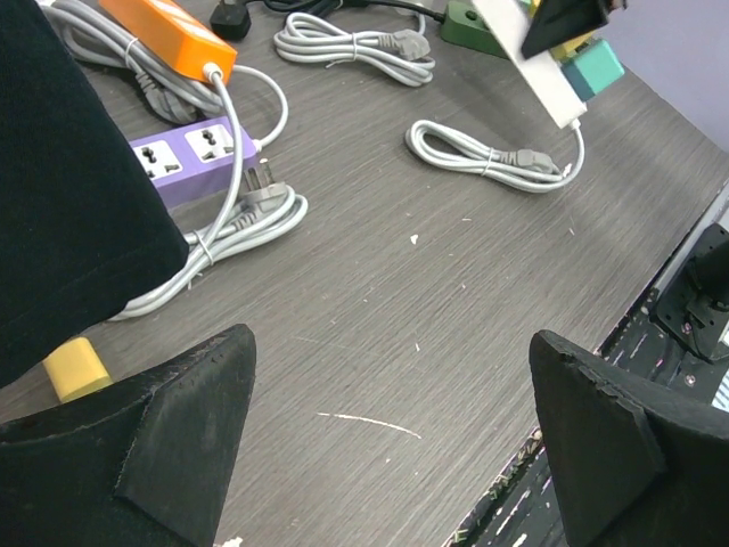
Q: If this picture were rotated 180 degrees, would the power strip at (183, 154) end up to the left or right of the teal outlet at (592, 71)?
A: Right
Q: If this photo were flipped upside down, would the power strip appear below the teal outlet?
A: No
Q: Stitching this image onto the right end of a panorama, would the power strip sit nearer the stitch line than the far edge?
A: Yes
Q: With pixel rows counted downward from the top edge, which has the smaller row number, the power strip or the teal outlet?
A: The teal outlet
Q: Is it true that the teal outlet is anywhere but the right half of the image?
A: No
